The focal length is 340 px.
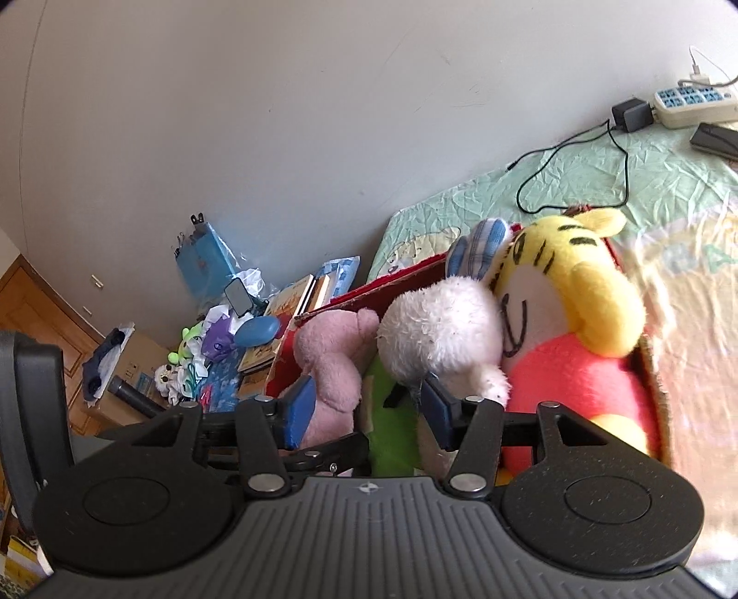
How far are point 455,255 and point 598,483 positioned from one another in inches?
7.64

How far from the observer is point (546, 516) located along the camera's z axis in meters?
0.044

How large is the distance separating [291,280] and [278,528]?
0.916 metres

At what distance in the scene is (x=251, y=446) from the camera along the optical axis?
6.8cm

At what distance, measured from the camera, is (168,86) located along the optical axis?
568mm

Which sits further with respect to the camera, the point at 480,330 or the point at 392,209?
the point at 392,209

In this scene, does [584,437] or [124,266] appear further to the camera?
[124,266]

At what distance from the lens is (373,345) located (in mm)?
252

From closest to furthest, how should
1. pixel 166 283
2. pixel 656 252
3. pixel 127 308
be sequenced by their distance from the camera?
pixel 656 252 < pixel 166 283 < pixel 127 308

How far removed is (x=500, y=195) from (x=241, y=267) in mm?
669

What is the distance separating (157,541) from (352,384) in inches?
6.73

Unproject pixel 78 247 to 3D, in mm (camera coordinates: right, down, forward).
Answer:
(-1345, -242, 1146)

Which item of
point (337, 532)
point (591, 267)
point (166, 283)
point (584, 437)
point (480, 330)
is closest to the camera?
point (337, 532)

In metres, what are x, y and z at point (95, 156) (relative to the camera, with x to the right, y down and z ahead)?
(-0.864, -0.449, 0.751)

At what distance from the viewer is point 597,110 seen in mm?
429

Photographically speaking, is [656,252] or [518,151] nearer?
[656,252]

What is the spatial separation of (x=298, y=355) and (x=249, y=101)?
580 mm

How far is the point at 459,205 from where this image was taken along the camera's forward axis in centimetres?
56.2

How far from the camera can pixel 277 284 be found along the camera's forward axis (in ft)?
3.139

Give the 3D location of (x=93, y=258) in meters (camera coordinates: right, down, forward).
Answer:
(-1.241, -0.184, 1.167)

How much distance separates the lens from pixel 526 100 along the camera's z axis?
46.4 cm

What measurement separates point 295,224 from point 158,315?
970 millimetres

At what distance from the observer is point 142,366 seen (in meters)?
1.010
